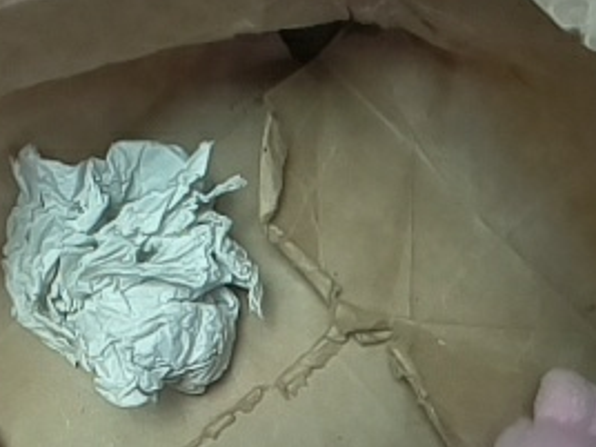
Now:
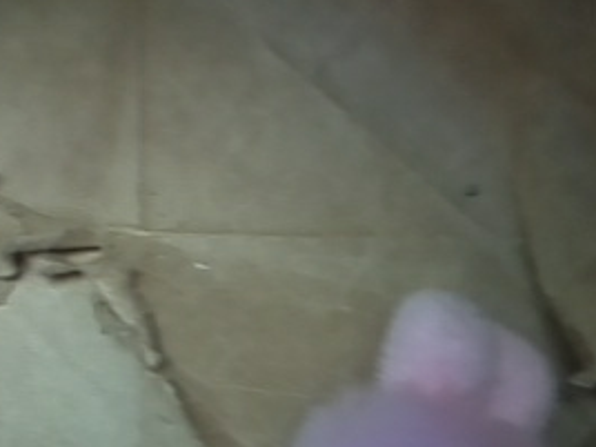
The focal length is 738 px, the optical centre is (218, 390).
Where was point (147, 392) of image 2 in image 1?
[411, 408]
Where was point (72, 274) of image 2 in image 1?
[375, 342]
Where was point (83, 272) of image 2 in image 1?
[381, 342]
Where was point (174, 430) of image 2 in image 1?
[423, 428]
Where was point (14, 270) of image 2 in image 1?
[344, 338]
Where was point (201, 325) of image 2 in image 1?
[440, 373]
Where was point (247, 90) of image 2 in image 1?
[470, 245]
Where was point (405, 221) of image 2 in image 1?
[553, 322]
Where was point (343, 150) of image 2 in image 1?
[521, 281]
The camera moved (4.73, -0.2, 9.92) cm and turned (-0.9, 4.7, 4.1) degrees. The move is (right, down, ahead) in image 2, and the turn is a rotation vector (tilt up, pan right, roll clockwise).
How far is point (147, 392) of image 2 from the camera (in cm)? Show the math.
Match in image 1: (411, 408)
Lens distortion: small
With the camera's turn undone = (411, 408) rotated by (0.9, -4.7, -4.1) degrees = (348, 385)
Shift in x = 348 - 147 = 201 px
Pixels from centre = 348 - 218 = 130 px
Depth = (focal length · move right - pixels from centre · move ahead) / shift = (738 · 4.73 - 130 · 9.92) / 201 = (3490.74 - 1289.6) / 201 = 2201.14 / 201 = 11.0 cm
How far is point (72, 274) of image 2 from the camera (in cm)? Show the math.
Match in image 1: (375, 342)
Lens distortion: small
With the camera's turn undone = (375, 342) rotated by (0.9, -4.7, -4.1) degrees = (309, 322)
Shift in x = 309 - 72 = 237 px
Pixels from centre = 309 - 218 = 91 px
Depth = (focal length · move right - pixels from centre · move ahead) / shift = (738 · 4.73 - 91 · 9.92) / 237 = (3490.74 - 902.72) / 237 = 2588.02 / 237 = 10.9 cm
